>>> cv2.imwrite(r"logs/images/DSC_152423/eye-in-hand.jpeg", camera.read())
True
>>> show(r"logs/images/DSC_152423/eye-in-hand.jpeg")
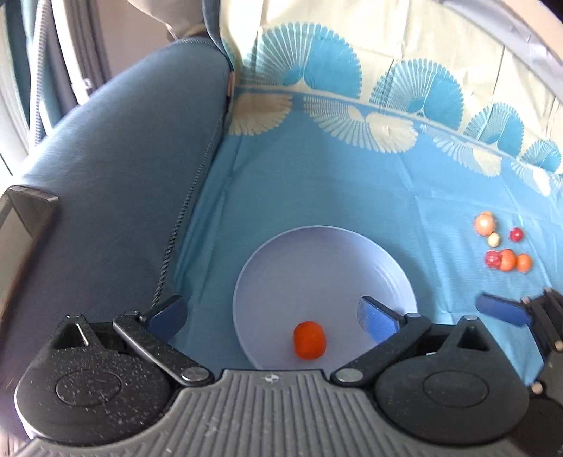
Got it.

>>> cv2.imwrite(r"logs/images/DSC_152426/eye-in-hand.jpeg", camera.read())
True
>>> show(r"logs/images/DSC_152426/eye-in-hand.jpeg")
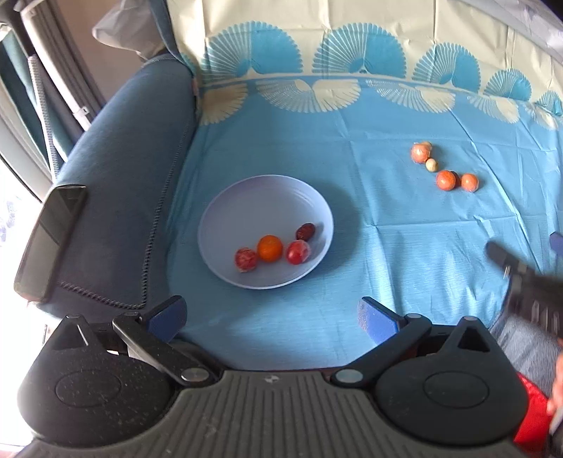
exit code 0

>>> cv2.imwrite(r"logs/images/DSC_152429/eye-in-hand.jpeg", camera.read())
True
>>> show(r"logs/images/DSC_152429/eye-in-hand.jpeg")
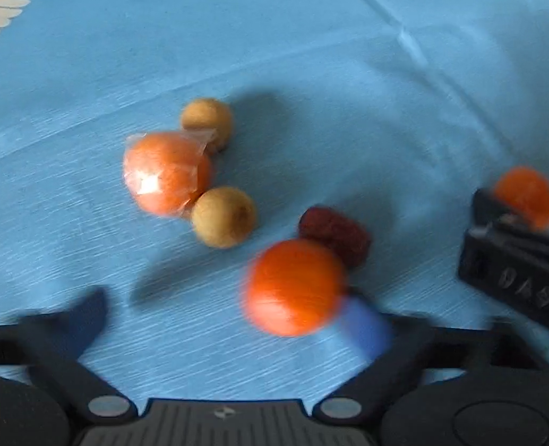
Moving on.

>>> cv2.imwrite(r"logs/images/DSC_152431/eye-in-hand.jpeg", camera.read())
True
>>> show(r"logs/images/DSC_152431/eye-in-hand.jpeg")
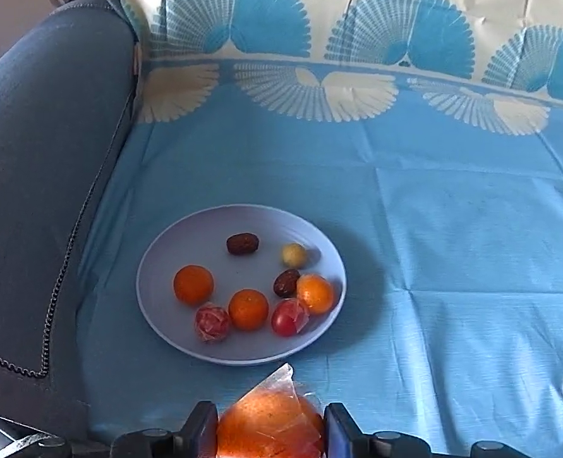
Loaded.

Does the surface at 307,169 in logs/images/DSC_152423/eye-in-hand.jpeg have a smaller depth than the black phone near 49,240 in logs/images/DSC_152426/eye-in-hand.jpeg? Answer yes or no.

no

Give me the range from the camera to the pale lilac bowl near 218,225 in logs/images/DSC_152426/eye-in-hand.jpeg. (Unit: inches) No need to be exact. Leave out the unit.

16

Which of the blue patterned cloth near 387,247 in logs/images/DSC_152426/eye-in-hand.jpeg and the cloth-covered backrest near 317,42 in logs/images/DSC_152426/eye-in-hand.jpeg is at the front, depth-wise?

blue patterned cloth

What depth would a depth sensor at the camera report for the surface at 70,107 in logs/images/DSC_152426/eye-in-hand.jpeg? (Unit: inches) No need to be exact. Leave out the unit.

21

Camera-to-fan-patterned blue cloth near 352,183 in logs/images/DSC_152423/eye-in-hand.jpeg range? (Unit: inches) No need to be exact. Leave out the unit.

16

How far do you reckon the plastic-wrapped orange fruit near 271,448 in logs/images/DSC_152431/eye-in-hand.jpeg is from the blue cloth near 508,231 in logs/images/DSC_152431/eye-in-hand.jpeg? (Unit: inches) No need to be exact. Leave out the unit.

20

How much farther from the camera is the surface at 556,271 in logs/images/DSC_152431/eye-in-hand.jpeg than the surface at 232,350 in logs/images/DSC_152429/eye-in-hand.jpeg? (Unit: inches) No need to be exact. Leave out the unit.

13

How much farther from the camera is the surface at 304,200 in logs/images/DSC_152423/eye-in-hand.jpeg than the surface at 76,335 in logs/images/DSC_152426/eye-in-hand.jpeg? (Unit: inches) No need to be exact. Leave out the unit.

12

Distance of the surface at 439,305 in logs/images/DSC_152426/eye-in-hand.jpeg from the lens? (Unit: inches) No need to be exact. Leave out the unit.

12

